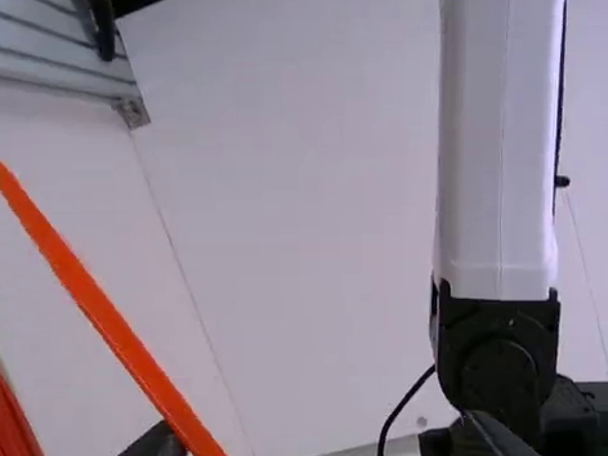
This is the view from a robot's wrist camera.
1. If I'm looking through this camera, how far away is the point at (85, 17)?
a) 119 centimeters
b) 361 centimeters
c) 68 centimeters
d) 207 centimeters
c
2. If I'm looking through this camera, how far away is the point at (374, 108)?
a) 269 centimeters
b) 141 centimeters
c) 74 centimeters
c
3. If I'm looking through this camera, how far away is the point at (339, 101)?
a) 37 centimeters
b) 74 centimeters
b
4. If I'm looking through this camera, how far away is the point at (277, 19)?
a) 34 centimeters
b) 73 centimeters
b
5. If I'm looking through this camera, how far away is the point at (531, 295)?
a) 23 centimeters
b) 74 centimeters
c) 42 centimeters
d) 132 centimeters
a
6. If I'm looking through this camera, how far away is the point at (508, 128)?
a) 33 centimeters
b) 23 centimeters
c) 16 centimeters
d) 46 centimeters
b
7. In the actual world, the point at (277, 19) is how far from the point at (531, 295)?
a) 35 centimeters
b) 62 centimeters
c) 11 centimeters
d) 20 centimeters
b
